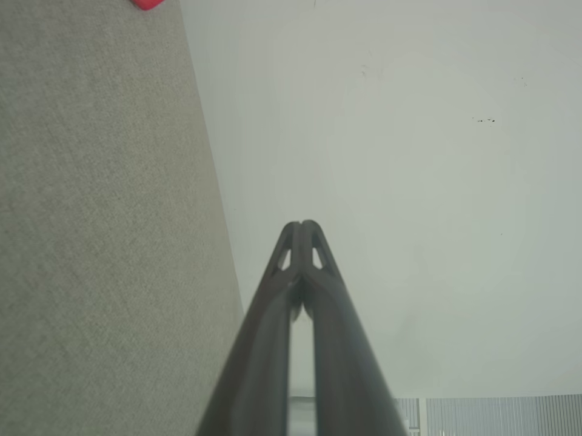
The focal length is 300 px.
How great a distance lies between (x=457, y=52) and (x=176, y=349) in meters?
0.633

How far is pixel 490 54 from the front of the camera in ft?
1.637

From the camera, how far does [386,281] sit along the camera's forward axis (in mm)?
829

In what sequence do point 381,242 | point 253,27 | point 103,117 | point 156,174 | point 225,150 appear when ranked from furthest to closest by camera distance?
point 381,242 > point 225,150 > point 253,27 > point 156,174 > point 103,117

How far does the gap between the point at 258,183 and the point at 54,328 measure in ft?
1.760

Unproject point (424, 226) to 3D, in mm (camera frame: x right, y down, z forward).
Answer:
(331, 21, 718)

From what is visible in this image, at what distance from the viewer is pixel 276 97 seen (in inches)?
22.56

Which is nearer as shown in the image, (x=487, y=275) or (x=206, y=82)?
(x=206, y=82)

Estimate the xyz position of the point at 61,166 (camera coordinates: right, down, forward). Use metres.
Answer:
(-0.127, -0.028, 0.169)

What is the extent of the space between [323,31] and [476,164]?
1.405ft

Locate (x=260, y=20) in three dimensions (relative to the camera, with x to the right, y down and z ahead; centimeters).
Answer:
(-5.3, -34.3, 50.2)

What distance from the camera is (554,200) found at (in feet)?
2.128

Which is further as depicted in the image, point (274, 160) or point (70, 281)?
point (274, 160)

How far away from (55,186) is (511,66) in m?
0.695

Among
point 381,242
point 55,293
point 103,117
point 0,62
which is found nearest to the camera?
point 0,62

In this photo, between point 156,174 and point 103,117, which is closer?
point 103,117

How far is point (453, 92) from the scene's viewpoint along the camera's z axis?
1.778ft

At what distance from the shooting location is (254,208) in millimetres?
722

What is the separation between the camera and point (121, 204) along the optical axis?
220 millimetres

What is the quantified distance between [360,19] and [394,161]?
0.934 feet

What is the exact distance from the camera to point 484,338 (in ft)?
2.875

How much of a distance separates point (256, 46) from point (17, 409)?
0.557m

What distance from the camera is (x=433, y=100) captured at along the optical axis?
1.817 ft
